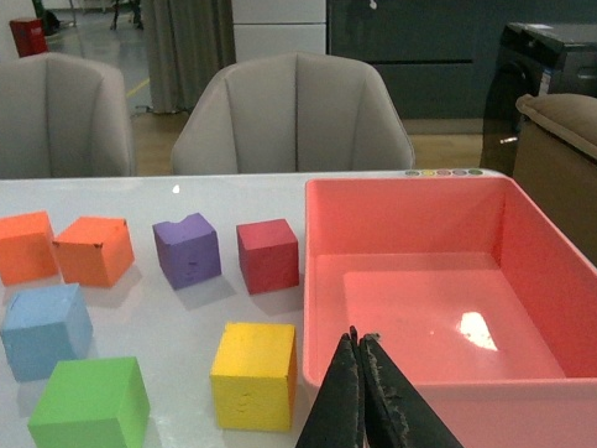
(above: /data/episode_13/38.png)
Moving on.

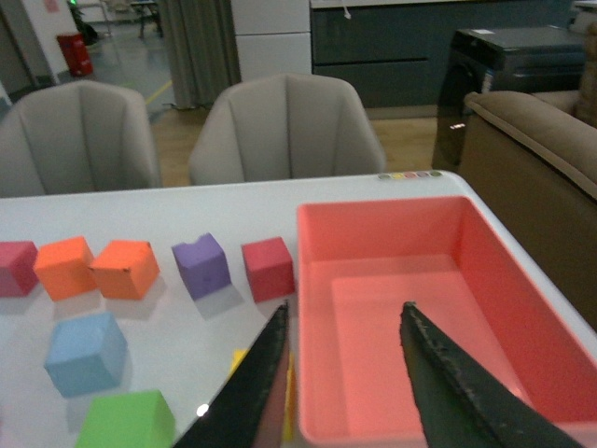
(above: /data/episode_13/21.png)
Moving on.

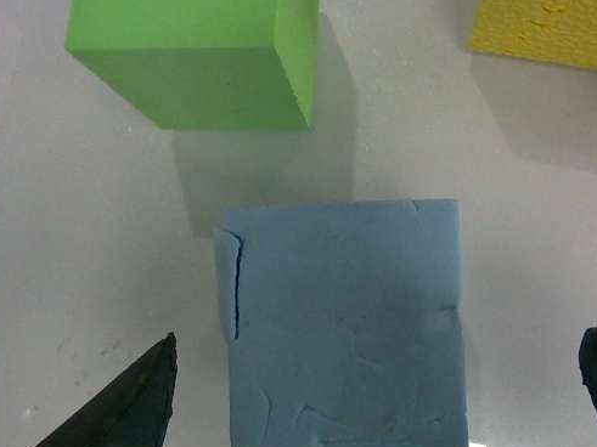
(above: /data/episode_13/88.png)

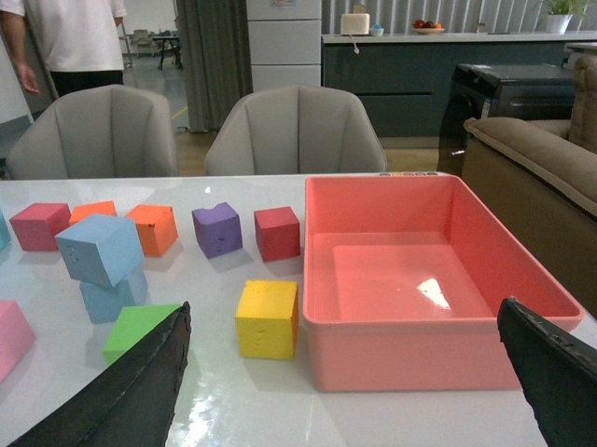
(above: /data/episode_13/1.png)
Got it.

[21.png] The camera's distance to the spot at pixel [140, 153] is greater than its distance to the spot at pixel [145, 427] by 58.6 cm.
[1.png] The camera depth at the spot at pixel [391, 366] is 34.7 cm.
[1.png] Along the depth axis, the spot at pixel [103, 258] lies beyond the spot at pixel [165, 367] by 31.8 cm.
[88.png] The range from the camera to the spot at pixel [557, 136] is 18.0 cm.
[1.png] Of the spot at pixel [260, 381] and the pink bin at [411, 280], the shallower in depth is the spot at pixel [260, 381].
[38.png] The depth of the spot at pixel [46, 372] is 44.6 cm.
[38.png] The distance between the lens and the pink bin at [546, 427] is 32.4 cm.
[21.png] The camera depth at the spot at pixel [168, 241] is 64.7 cm.
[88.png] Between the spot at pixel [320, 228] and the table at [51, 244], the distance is 13.7 cm.
